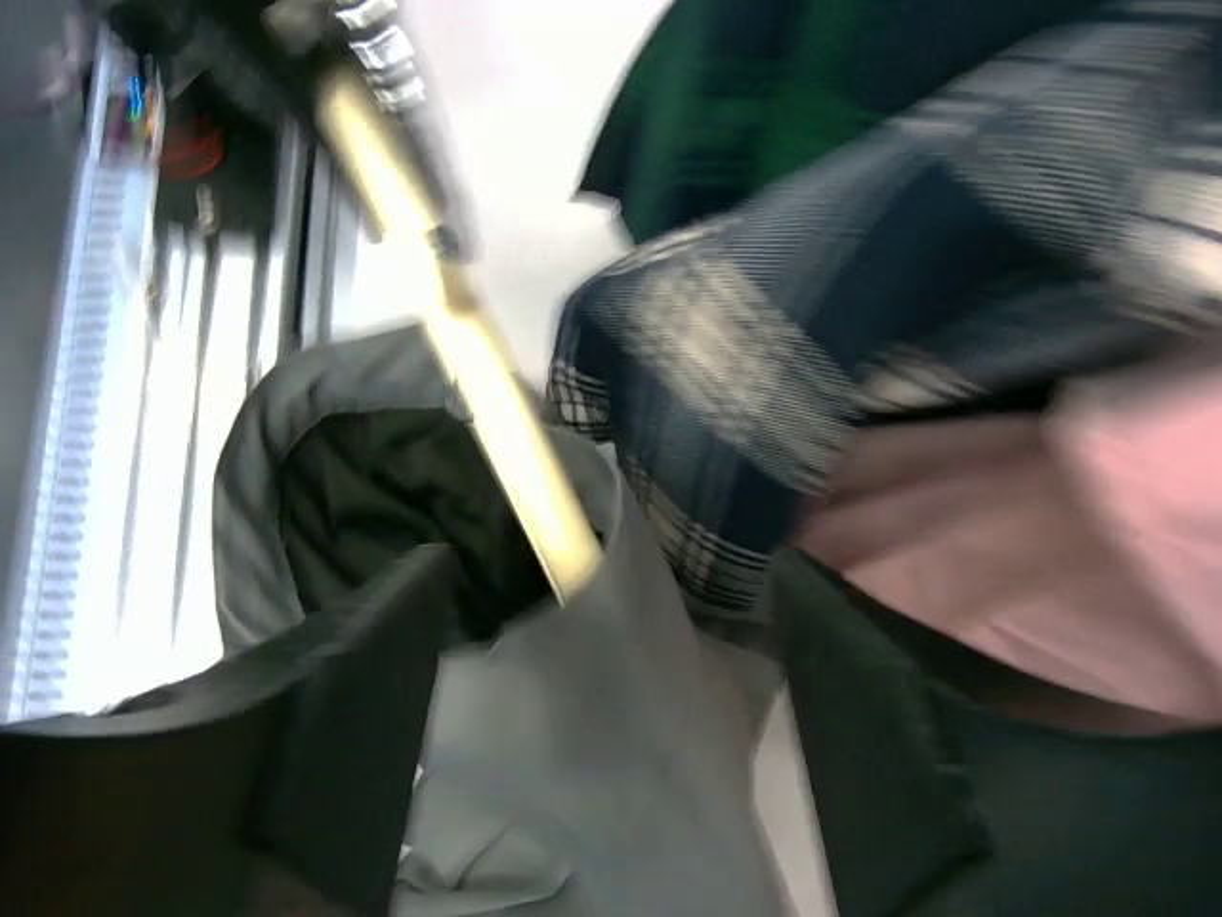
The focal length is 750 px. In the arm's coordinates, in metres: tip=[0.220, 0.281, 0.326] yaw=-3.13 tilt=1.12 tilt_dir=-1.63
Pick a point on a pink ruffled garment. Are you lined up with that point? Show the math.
Pink ruffled garment: at (1054, 539)
Spot straight below the gripper: (597, 574)
Gap right in the image: about 0.098 m
Gap up in the image: about 0.005 m
Image right, in the arm's axes = (cos(yaw), sin(yaw)) = (cos(-3.13), sin(-3.13)) = (-1.000, -0.012)
Image up, in the arm's axes = (-sin(yaw), cos(yaw)) = (0.012, -1.000)
Move = gap right * image right + gap up * image up = 0.098 * (-1.000, -0.012) + 0.005 * (0.012, -1.000) = (-0.098, -0.006) m
New position = tip + move = (0.220, 0.281) + (-0.098, -0.006) = (0.122, 0.275) m
Distance to move = sqrt((-0.098)^2 + (-0.006)^2) = 0.098 m
Lined up (within 0.02 m)? 0.098 >= 0.02, so no
